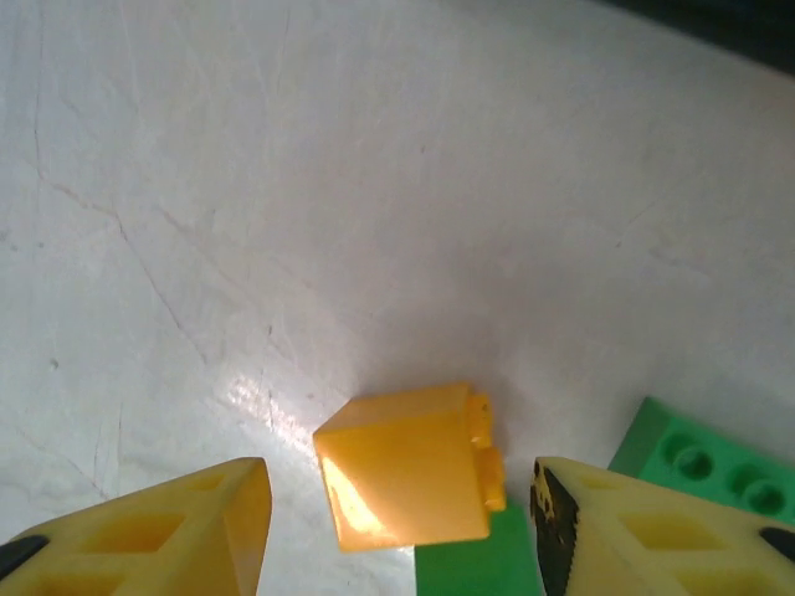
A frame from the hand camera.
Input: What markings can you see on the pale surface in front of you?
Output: It has thin, crack-like lines, faint scratches and a few small dark specks.
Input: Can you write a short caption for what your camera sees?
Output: Toy bricks sit on a scuffed, pale surface between two gripper fingers.
Input: How much do the fingers need to go left or right to get in line with the yellow brick at <410, 466>?
Output: 0.3 centimetres right.
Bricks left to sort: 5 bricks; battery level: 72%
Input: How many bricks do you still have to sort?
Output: I still have 5 bricks left to sort.
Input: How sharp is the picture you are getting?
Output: Slightly soft and grainy.
